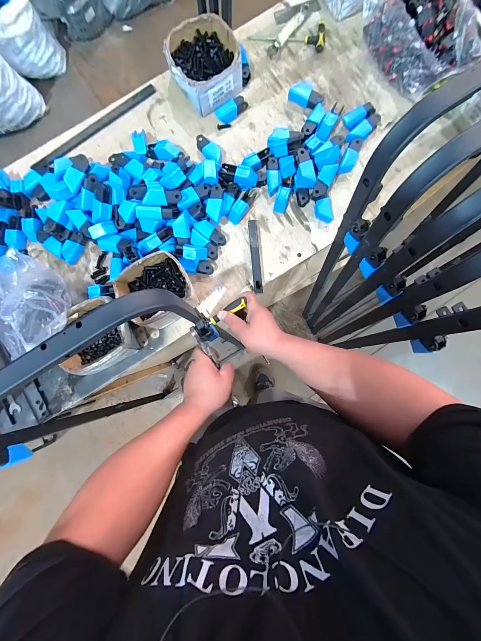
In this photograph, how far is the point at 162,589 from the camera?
205 millimetres

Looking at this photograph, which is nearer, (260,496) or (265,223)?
(260,496)

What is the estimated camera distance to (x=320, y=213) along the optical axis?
0.631 m

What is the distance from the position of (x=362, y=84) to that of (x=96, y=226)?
2.584 feet

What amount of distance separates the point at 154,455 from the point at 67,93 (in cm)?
225.3

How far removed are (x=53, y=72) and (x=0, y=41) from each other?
0.853 feet

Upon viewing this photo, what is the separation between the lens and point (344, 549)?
0.190 m

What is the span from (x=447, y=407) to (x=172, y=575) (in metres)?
0.330

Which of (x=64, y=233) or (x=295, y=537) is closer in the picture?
(x=295, y=537)

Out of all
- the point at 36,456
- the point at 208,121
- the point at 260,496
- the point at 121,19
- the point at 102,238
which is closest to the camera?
the point at 260,496

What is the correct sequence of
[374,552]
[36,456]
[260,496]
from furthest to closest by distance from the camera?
[36,456]
[260,496]
[374,552]

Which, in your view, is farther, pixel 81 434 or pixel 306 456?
pixel 81 434

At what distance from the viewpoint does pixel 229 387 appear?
473 mm

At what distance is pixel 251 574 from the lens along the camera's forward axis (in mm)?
207

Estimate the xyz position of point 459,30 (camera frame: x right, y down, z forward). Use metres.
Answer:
(0.541, -0.718, 0.647)

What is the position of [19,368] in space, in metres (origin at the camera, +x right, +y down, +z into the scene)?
(-0.272, 0.059, 0.323)

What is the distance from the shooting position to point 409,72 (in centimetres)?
66.9

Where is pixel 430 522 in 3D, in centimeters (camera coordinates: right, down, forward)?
(13.3, 14.2, 18.4)

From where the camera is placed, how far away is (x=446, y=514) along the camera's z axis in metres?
0.188

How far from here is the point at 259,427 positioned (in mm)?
355

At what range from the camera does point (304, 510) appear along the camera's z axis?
23.7 cm

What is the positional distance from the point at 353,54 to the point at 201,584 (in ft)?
3.680

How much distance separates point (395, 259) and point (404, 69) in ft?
1.953
